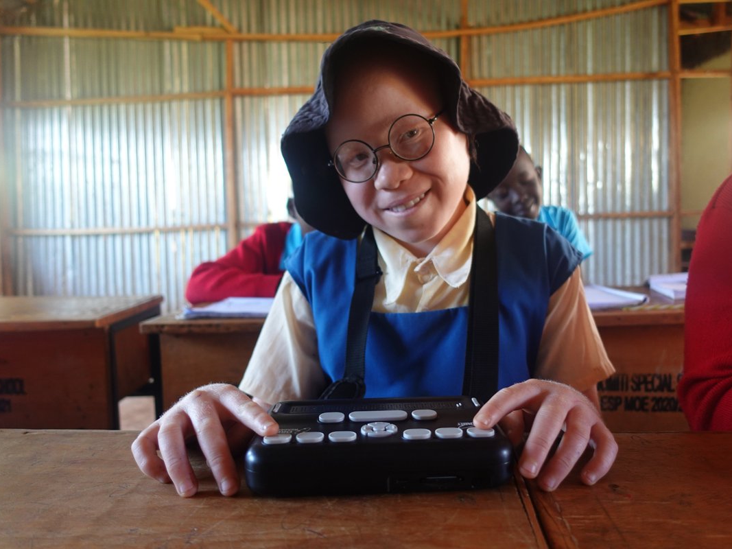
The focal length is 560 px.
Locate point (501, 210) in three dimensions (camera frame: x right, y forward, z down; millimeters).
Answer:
(830, 3424, -394)

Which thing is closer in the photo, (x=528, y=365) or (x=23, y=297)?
(x=528, y=365)

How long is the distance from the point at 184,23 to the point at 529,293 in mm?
6733

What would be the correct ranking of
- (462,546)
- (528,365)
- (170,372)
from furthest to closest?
(170,372) → (528,365) → (462,546)

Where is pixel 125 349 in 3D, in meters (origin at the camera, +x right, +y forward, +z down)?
(-1.07, 2.54, 0.34)

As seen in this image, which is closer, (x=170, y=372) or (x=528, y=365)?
(x=528, y=365)

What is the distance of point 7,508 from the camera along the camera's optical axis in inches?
21.0

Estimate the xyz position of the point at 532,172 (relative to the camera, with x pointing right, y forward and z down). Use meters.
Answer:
(0.97, 3.26, -0.60)

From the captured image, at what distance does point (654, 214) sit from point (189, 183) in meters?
5.30

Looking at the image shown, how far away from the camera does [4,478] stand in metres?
0.61

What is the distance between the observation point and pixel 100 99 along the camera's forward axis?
6.68 metres

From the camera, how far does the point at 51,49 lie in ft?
22.2

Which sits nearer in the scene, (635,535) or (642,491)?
(635,535)

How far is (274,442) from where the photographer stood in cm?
54

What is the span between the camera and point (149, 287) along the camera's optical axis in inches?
268

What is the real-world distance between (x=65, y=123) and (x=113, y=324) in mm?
5505

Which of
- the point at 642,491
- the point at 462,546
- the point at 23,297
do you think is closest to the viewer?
the point at 462,546

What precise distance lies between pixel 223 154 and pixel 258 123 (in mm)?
544

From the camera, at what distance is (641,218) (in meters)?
6.16

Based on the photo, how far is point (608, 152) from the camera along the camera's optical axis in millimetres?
6156

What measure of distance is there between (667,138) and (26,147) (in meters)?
7.45

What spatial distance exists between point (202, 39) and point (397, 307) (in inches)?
249

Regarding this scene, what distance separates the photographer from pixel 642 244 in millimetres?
6198
